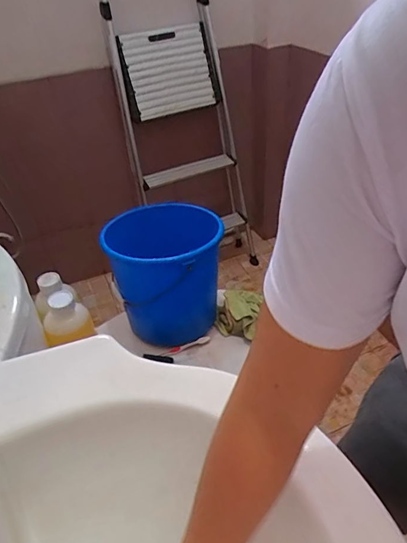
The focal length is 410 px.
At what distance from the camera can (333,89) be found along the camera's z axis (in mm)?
192

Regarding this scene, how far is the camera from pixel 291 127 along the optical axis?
175.9 centimetres

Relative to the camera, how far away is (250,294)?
1.02m

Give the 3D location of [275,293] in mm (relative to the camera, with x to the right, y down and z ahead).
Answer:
(49, 15, 279)

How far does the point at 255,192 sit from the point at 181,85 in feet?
1.90

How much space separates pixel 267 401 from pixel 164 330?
2.105ft

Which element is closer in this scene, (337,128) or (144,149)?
(337,128)

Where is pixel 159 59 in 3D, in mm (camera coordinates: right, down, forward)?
(-144, -694, 1346)

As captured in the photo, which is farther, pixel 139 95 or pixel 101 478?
pixel 139 95

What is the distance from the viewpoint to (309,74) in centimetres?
167.8

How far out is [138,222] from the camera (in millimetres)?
963

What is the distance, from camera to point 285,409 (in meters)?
0.32

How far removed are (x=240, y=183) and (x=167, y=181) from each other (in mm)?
313

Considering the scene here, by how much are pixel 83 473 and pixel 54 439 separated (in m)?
0.05

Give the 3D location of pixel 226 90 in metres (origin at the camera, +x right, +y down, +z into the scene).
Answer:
(0.083, -0.651, 1.478)

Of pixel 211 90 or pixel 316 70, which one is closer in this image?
pixel 211 90

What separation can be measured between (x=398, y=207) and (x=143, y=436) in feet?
1.38

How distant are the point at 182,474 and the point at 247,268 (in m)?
1.45

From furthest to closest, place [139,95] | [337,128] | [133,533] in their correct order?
[139,95] → [133,533] → [337,128]

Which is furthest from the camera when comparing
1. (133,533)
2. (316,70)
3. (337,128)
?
(316,70)

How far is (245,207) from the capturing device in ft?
5.79

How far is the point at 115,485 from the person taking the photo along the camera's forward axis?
48.7 centimetres

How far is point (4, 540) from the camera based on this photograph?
44.2 centimetres
